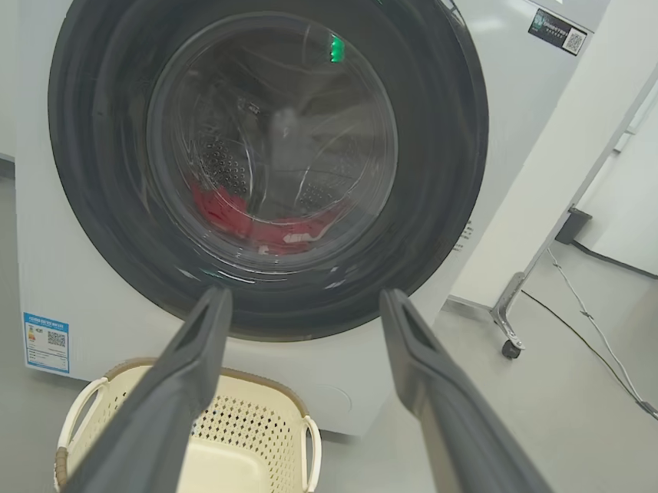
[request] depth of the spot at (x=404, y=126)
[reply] 0.417 m
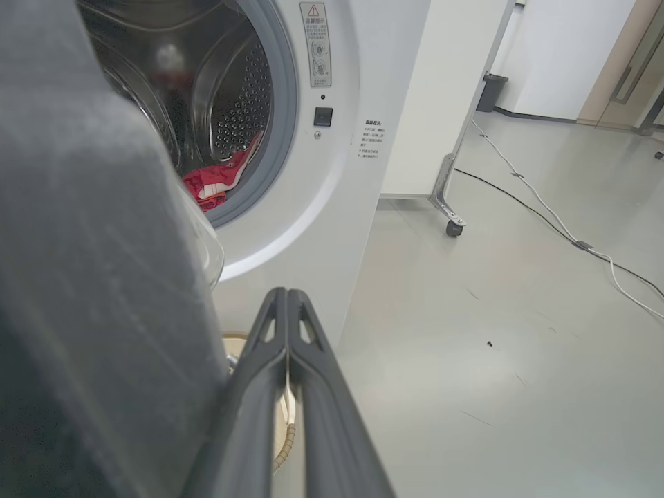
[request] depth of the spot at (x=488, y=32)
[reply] 0.947 m
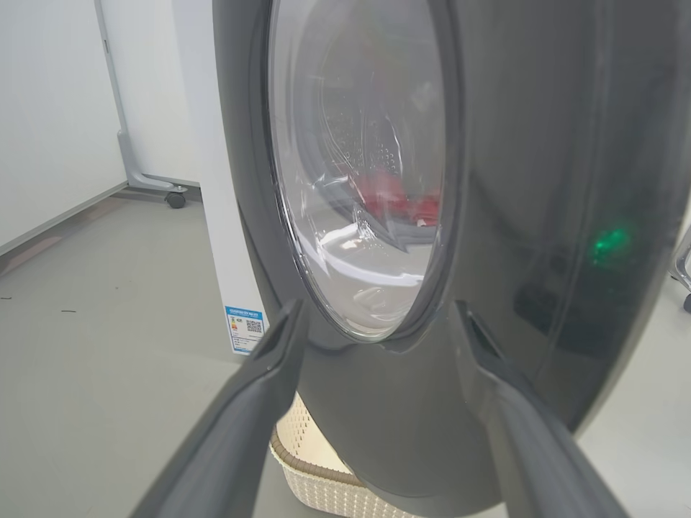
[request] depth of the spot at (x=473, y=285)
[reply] 0.117 m
